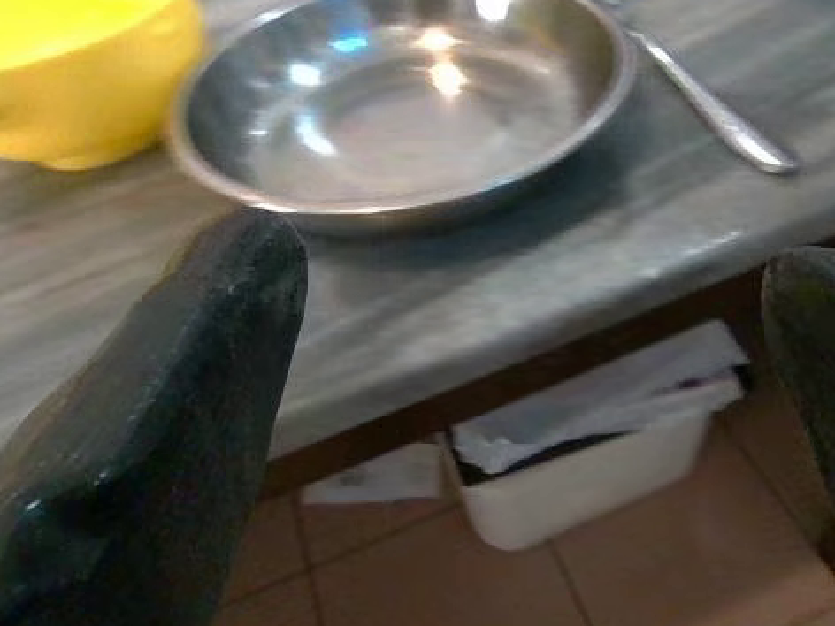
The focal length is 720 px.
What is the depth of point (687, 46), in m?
0.31
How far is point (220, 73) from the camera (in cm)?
27.9
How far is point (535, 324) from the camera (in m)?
0.21
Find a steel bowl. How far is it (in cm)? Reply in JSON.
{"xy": [402, 94], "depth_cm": 29.8}
